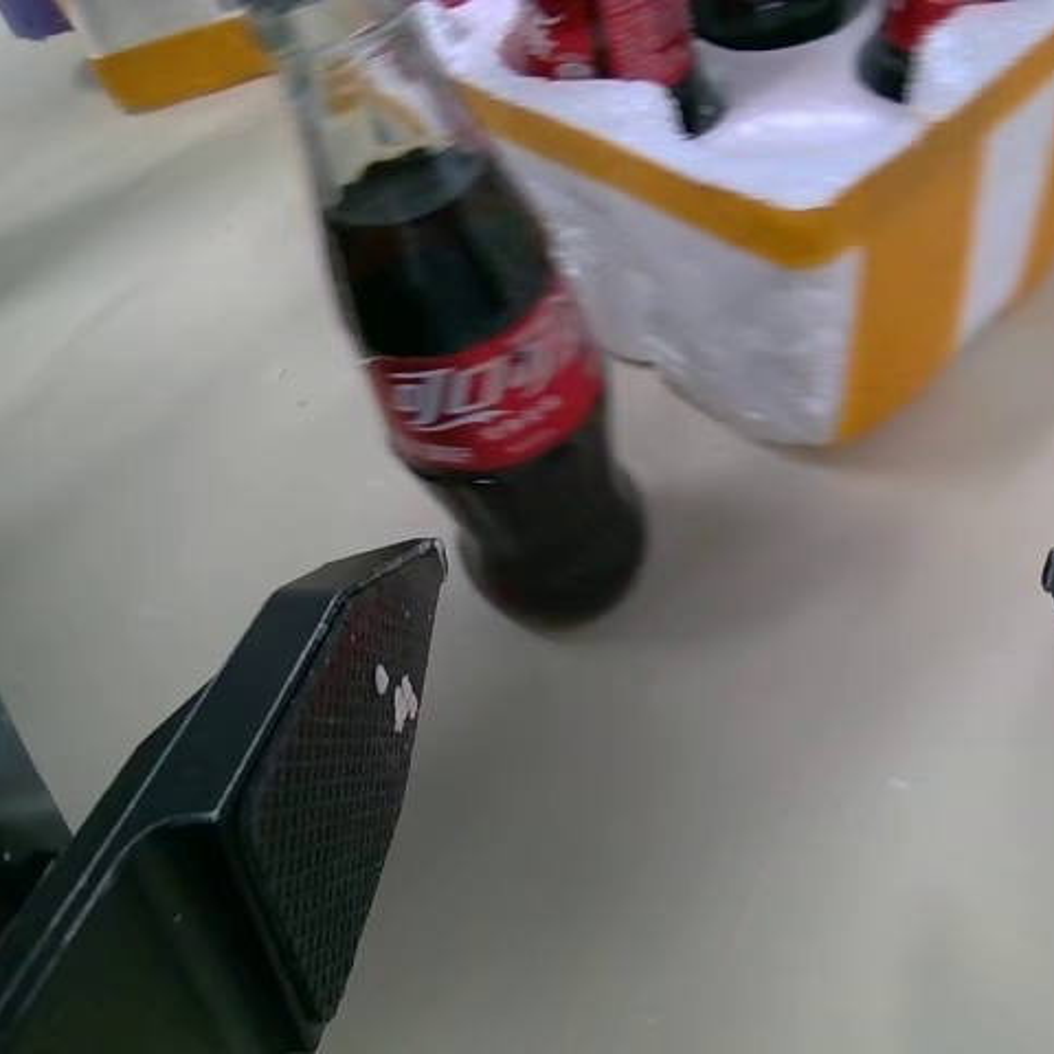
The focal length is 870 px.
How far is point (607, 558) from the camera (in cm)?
25.1
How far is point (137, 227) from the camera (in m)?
0.448
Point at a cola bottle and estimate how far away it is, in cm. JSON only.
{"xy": [486, 372], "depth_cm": 18.3}
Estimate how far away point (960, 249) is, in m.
0.239
